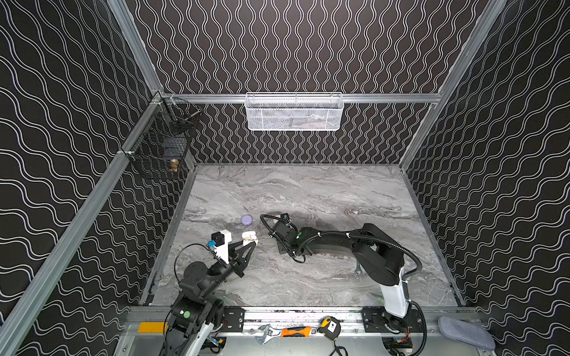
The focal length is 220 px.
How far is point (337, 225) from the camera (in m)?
0.99
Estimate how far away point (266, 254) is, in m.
0.91
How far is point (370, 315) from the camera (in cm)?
76.5
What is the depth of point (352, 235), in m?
0.56
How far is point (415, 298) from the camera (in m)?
0.80
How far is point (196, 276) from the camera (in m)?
0.55
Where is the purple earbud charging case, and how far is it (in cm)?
(247, 220), 100.4 cm
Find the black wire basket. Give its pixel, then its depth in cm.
(158, 148), 95.8 cm
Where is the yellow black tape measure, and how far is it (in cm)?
(330, 327), 72.1 cm
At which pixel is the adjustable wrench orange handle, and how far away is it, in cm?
(270, 333), 73.3 cm
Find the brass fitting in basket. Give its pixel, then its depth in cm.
(174, 162), 83.1 cm
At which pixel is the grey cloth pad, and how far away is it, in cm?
(467, 333), 71.3 cm
